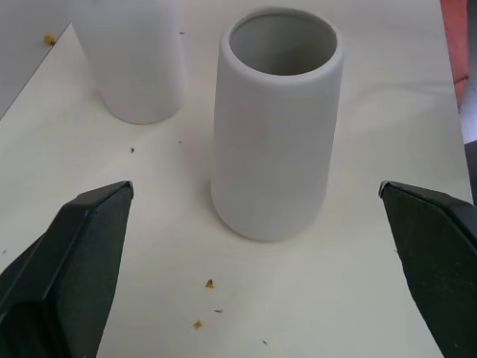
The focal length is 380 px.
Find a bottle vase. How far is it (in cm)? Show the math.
Pixel: (128, 39)
Edge pixels: (75, 31), (178, 22)
Apparent span = sqrt((178 - 75)^2 + (31 - 22)^2) = 103 px
Actual span ≈ 7.4 cm
Distance = focal length * actual span / apparent span = 380 * 7.4 / 103 = 27.3 cm
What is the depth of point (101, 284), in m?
0.078
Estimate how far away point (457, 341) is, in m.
0.071
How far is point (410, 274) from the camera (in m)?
0.087
